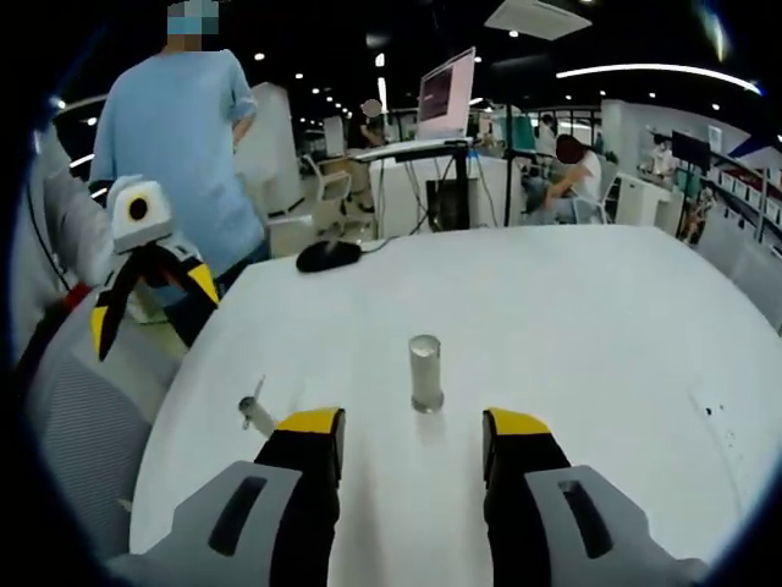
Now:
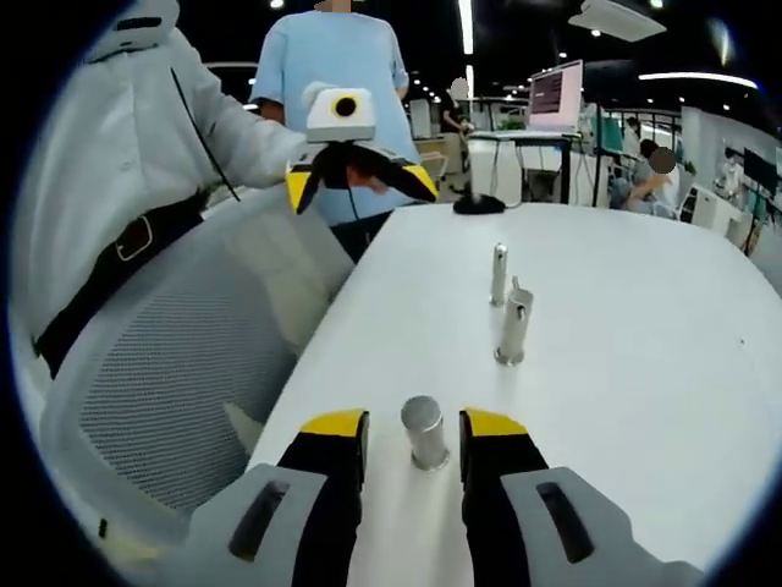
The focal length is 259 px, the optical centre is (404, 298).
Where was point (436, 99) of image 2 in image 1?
[349, 115]
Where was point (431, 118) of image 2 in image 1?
[344, 134]
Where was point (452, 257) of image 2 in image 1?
[263, 356]
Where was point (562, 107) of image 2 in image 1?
[451, 108]
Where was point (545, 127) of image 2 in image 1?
[432, 135]
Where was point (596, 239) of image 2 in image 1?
[483, 285]
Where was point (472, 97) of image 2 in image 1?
[385, 110]
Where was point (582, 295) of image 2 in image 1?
[425, 421]
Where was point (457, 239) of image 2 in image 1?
[281, 319]
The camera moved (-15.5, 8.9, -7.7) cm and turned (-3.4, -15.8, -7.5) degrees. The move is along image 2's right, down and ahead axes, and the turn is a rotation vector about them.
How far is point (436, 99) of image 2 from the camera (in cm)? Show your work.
Same point in image 1: (349, 115)
Lens distortion: too large to triangulate
Depth: about 401.5 cm
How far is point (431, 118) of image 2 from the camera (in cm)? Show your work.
Same point in image 1: (344, 134)
Lens distortion: too large to triangulate
Depth: about 424.8 cm
